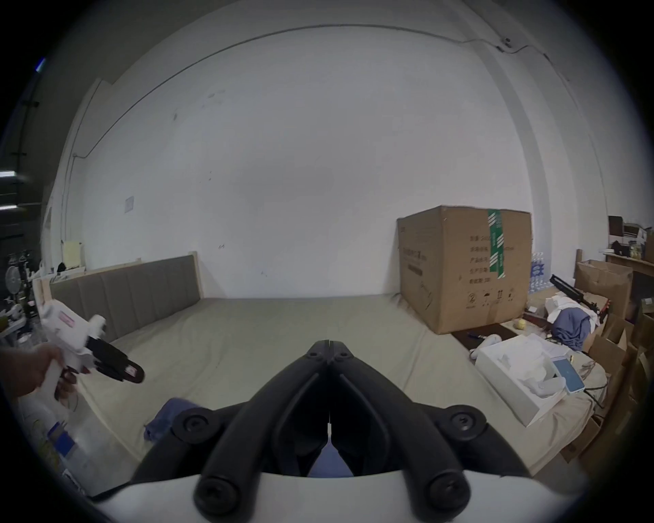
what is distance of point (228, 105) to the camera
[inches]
It's about 45.5 in away.
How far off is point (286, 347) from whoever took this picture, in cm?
It's about 65.4 cm away.
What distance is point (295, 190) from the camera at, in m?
Approximately 1.221 m.
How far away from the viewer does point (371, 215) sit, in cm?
Estimated at 120.6 cm.
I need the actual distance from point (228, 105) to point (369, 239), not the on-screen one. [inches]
It comes to 64.2 in.
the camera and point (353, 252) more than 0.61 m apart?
Yep
